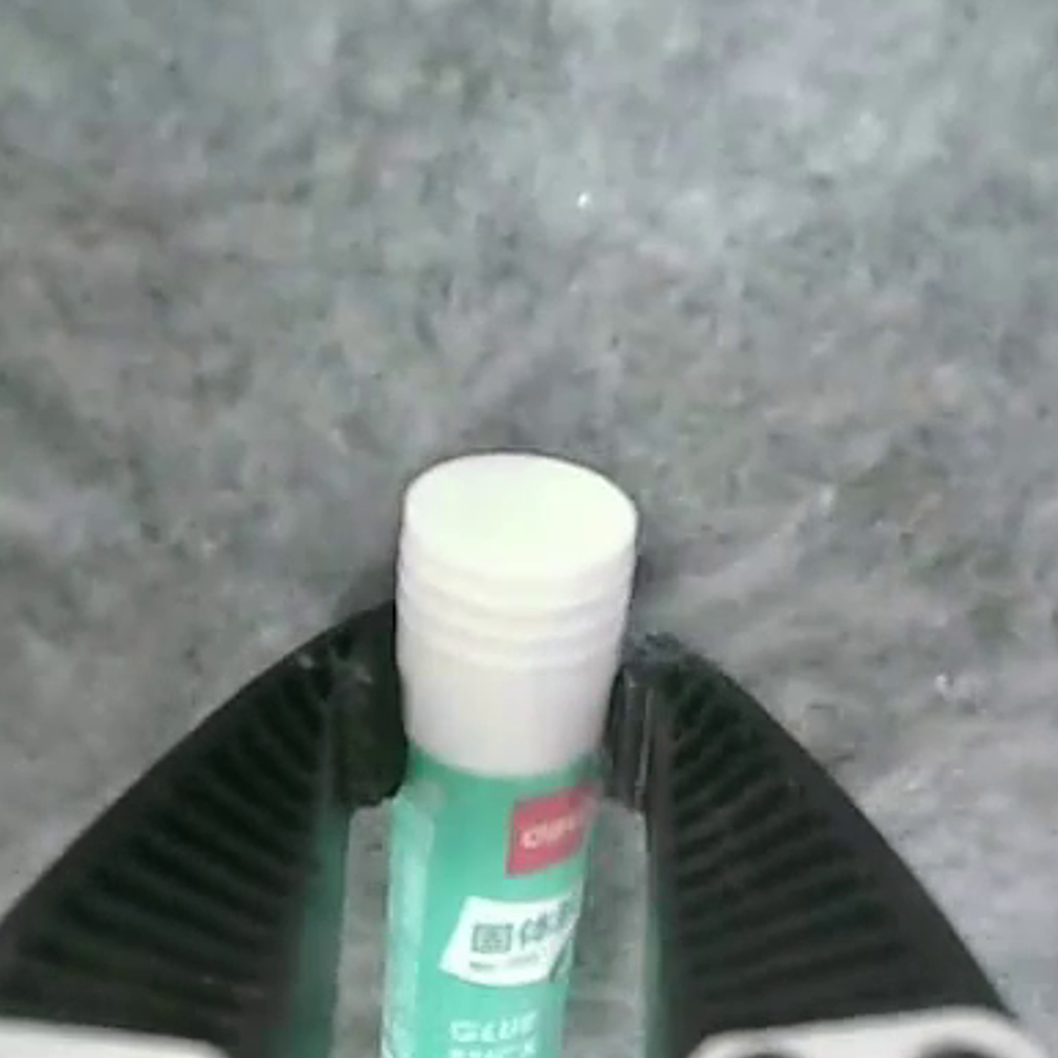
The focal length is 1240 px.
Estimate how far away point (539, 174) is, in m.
0.100
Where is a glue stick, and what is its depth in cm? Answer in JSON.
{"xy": [520, 545], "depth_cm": 10.8}
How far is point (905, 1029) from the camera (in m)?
0.078
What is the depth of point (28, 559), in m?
0.116
